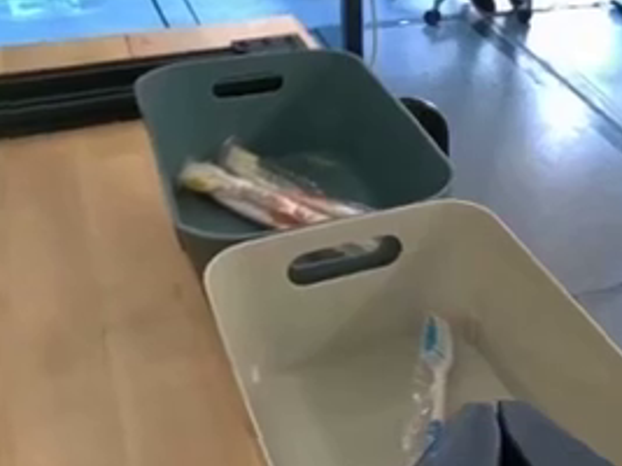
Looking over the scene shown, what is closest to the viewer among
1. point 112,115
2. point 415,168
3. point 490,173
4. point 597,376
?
point 597,376

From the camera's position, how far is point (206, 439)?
0.36m

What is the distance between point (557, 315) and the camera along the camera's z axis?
1.015 feet

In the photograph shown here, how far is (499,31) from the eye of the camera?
3112mm

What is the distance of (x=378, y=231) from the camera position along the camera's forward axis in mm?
360

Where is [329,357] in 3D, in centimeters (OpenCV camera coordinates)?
(1.0, 6.3, 38.1)

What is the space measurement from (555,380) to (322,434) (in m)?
0.11

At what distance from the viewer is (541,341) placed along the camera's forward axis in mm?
326

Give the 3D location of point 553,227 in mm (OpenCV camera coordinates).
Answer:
(650, -18, 1953)

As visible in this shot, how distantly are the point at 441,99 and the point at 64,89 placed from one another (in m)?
2.11

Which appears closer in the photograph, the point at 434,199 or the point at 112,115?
the point at 434,199

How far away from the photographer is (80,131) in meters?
0.61

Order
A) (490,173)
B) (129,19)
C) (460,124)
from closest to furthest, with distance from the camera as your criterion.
(490,173) → (460,124) → (129,19)

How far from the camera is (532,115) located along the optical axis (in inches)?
98.44

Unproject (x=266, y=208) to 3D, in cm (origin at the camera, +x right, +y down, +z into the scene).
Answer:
(-2.5, -1.4, 47.3)

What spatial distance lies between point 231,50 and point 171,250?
271mm

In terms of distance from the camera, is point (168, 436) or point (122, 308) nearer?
point (168, 436)

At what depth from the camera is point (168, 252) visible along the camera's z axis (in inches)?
18.77

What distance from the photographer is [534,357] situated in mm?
335

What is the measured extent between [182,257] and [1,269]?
0.10 m

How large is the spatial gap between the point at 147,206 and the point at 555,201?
172.2cm

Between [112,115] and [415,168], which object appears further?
[112,115]

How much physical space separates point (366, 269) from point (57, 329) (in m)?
0.17
